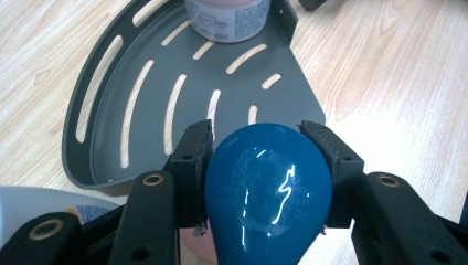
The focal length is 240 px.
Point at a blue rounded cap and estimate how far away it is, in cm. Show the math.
Location: (268, 193)
Edges: (204, 193), (331, 193)
Size in the image = 331 - 204 = 127 px
True size ≈ 4.1 cm
Depth = focal length × true size / size in the image = 240 × 4.1 / 127 = 7.7 cm
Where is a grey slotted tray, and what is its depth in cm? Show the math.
Location: (137, 110)
Edges: (68, 110), (290, 42)
Size in the image = √((290 - 68)² + (110 - 42)²) = 232 px
True size ≈ 22.3 cm
Depth = focal length × true size / size in the image = 240 × 22.3 / 232 = 23.1 cm
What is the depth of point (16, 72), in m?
0.250
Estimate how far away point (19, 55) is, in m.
0.258
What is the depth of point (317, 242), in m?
0.195
